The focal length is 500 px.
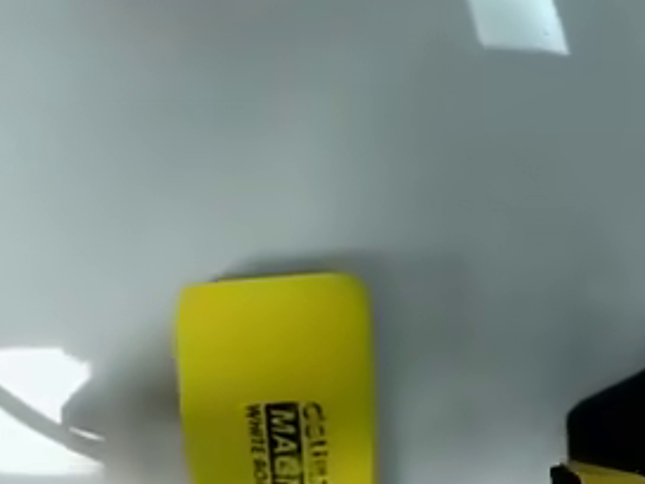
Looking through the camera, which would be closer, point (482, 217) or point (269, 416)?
point (269, 416)

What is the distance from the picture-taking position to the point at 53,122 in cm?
14.6

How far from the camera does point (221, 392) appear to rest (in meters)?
0.12

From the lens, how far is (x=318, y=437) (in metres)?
0.12

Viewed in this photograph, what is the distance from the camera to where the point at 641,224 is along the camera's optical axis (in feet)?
0.56

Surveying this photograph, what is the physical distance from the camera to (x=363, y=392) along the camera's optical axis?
12.3 centimetres

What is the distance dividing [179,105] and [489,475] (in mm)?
162

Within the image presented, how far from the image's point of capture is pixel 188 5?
6.17 inches

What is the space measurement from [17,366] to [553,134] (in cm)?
20.3

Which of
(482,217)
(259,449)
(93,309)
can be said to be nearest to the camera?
(259,449)

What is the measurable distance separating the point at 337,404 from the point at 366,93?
9.9 cm

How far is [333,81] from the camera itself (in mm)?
160

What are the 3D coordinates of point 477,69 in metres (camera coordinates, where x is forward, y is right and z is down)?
(0.168, 0.057, -0.062)

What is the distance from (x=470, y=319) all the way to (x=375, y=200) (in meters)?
0.05

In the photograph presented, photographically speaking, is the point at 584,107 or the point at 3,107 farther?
the point at 584,107

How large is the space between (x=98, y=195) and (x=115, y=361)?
0.05 m

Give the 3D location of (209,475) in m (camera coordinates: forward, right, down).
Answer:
(0.116, -0.028, 0.060)

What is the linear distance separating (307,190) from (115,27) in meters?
0.09

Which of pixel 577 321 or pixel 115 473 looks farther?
pixel 577 321

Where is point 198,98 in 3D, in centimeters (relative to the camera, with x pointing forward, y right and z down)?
(15.3, -3.9, -4.7)

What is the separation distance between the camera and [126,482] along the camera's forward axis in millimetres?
136

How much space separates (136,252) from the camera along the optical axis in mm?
145

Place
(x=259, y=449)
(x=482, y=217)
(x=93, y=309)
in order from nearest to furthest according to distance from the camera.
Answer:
(x=259, y=449) → (x=93, y=309) → (x=482, y=217)
